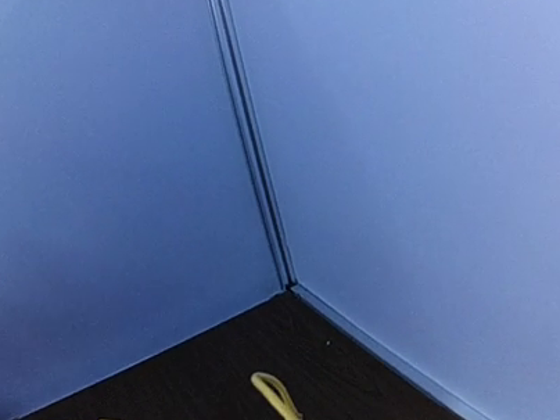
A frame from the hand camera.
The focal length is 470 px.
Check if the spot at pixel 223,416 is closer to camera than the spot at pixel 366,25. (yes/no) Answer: no
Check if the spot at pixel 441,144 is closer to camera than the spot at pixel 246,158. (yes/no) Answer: yes
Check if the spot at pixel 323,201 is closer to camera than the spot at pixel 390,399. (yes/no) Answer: no
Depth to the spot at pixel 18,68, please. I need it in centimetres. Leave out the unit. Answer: 67.0
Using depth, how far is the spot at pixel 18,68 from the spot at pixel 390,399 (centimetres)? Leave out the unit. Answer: 77.0
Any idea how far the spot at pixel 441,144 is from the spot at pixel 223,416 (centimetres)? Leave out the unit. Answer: 49.6
